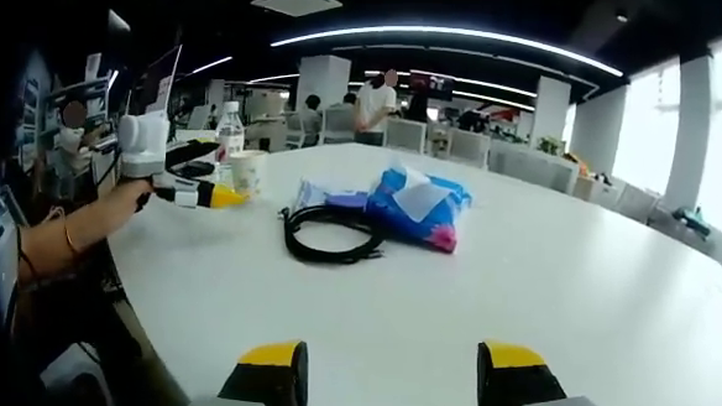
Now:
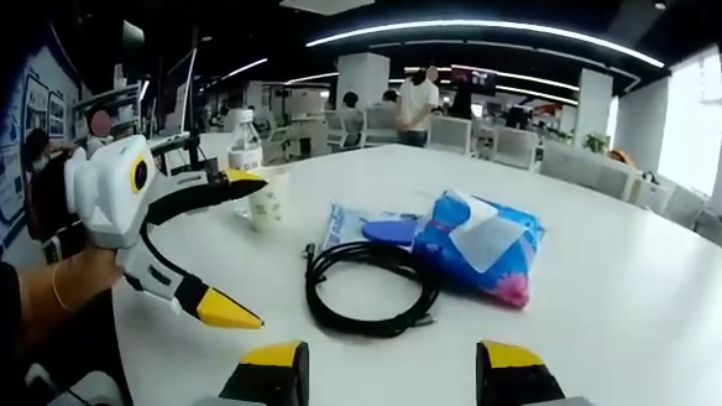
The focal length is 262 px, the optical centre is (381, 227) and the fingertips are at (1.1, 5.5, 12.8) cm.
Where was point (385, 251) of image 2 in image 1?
[344, 212]
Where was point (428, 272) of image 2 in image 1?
[378, 227]
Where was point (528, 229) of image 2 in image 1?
[455, 192]
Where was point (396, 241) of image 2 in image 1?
[352, 207]
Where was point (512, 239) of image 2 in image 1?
[440, 197]
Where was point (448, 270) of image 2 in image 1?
[392, 222]
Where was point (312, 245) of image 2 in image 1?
[286, 209]
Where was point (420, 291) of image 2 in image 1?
[370, 237]
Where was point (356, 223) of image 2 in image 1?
[321, 196]
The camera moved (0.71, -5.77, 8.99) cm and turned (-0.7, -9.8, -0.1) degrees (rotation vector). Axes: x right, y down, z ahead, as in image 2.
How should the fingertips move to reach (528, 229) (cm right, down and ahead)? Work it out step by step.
Same point in image 1: (455, 192)
Lens distortion: large, but it mostly cancels out here
Corrected for the turn = (455, 192) rotated by (0.7, 9.8, 0.1) degrees = (507, 186)
Shift in y = 186 − 229 = -43 px
Pixels from centre = 186 − 227 = -41 px
Depth = (focal length × move down − pixels from centre × move ahead) ÷ shift = (262 × (-5.77) − (-41) × 8.99) ÷ (-43) = (-1511.74 − (-368.59)) ÷ (-43) = -1143.15 ÷ (-43) = 26.6 cm
Right of the camera ≈ 16.8 cm
Down from the camera ≈ 0.2 cm
From the fingertips = (right, down, depth) − fingertips = (16.8, 0.2, 26.6) − (1.1, 5.5, 12.8) = (15.7, -5.3, 13.8) cm
Between the fingers? no
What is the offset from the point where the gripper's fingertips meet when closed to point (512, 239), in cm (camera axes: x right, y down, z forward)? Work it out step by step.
Same point in image 1: (440, 197)
Lens distortion: small
Corrected for the turn = (440, 197) rotated by (0.7, 9.8, 0.1) degrees = (490, 192)
Shift in y = 192 − 239 = -47 px
Pixels from centre = 192 − 227 = -35 px
Depth = (focal length × move down − pixels from centre × move ahead) ÷ shift = (262 × (-5.77) − (-35) × 8.99) ÷ (-47) = (-1511.74 − (-314.65)) ÷ (-47) = -1197.09 ÷ (-47) = 25.5 cm
Right of the camera ≈ 14.0 cm
Down from the camera ≈ 1.3 cm
From the fingertips = (right, down, depth) − fingertips = (14.0, 1.3, 25.5) − (1.1, 5.5, 12.8) = (12.9, -4.2, 12.7) cm
Between the fingers? no
